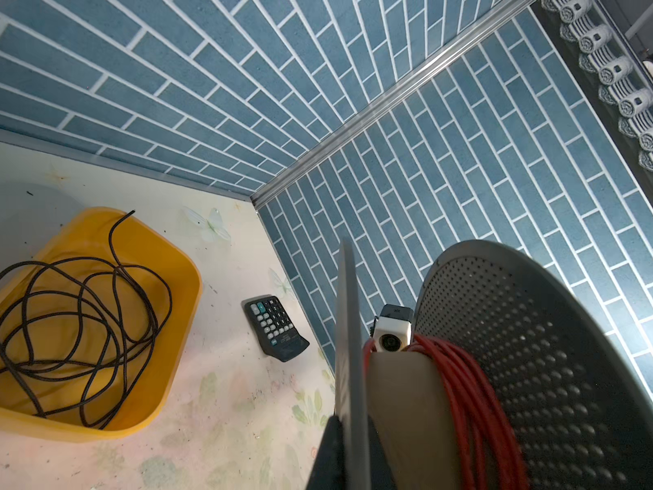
Operator: Let me know the depth of the black calculator.
(a) 40.4 centimeters
(b) 59.7 centimeters
Robot: b
Operator: What is the distance between the camera and the yellow bin?
(a) 41.3 centimeters
(b) 19.4 centimeters
Robot: a
Operator: How far from the yellow bin at <155, 256> is the black calculator at <280, 339>?
(a) 44.0 centimeters
(b) 105.9 centimeters
(c) 68.3 centimeters
(d) 28.4 centimeters
Robot: d
Operator: The length of the black calculator is what?
(a) 14.9 centimeters
(b) 1.6 centimeters
(c) 3.4 centimeters
(d) 7.1 centimeters
Robot: a
